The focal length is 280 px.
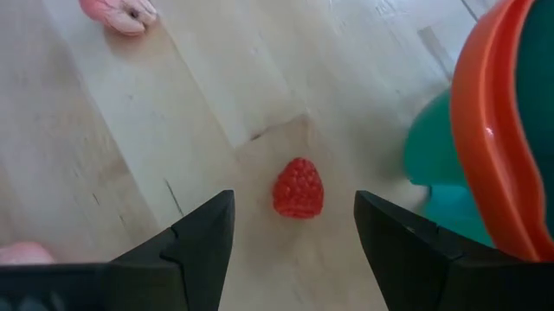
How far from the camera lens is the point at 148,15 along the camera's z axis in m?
0.14

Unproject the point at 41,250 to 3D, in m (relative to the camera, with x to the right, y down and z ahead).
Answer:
(-0.093, 0.038, 0.110)

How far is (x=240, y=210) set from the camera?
0.13m

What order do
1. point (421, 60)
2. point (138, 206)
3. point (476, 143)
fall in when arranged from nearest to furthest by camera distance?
point (476, 143), point (138, 206), point (421, 60)

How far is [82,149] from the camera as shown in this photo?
0.419ft

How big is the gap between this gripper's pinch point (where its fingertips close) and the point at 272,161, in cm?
3.6

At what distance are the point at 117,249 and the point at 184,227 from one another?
0.227 ft

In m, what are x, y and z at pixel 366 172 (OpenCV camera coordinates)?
(0.047, 0.009, 0.146)

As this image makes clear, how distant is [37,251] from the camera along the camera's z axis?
108 millimetres

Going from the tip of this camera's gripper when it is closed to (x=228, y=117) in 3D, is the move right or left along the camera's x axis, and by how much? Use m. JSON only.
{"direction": "left", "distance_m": 0.034}

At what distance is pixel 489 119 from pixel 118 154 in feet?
0.46

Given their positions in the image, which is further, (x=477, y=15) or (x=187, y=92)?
(x=477, y=15)

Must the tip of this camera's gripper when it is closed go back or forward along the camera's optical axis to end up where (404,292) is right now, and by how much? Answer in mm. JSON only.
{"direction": "back", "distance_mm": 34}

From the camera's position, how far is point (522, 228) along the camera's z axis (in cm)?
6.3

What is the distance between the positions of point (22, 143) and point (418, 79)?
0.666ft

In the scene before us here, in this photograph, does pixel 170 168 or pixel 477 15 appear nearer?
pixel 170 168

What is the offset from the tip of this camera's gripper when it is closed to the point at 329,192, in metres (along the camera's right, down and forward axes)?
(0.016, 0.000, 0.032)

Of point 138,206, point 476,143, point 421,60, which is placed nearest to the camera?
point 476,143

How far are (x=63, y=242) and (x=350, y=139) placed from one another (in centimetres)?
14.1

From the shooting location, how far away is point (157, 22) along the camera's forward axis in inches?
5.70

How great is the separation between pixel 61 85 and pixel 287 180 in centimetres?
11.5

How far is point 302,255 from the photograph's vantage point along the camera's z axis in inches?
5.25

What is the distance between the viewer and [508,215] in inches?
2.51

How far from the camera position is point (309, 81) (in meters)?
0.15

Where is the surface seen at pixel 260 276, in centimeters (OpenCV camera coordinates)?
(-0.7, 5.6, 12.9)
